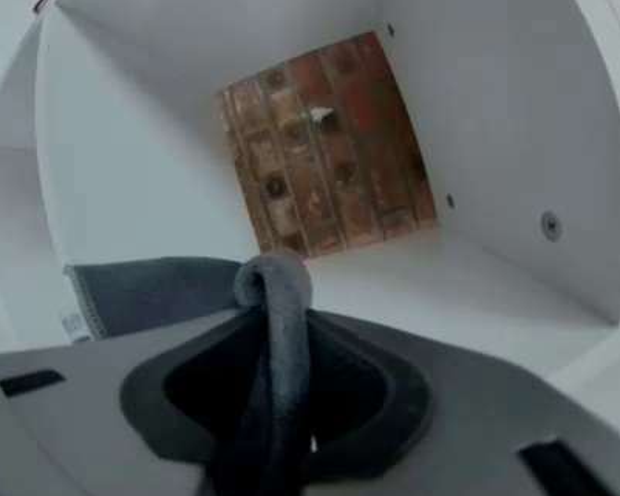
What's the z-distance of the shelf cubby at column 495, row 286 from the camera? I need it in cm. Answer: 12.8 cm from the camera.
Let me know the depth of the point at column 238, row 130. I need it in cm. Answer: 34.7 cm from the camera.
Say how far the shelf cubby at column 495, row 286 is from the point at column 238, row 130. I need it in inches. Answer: roughly 15.4 in
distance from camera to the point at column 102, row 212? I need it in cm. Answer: I'd say 11.1 cm.
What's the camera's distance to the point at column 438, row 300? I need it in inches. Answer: Depth: 5.6 in.
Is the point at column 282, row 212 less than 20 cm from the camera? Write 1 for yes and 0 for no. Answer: 0
